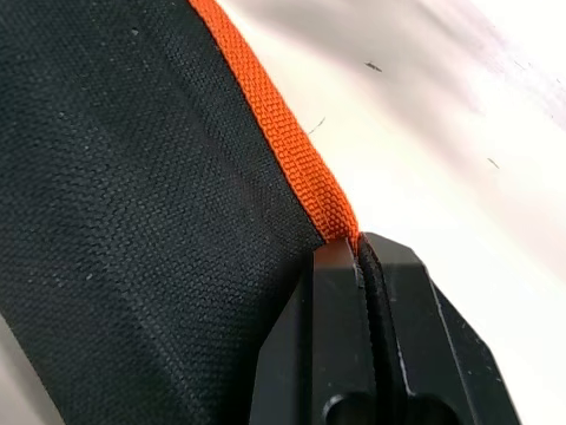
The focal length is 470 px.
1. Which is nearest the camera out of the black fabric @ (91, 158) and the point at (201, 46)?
The black fabric @ (91, 158), I think.
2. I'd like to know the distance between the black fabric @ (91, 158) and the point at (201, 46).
Around 1.6 inches, point to point.
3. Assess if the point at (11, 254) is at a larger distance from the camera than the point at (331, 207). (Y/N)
N
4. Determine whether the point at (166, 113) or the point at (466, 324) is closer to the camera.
Should be the point at (466, 324).
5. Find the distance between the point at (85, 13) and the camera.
The depth is 3.6 inches.
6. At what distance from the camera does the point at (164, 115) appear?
That's 3.6 inches.
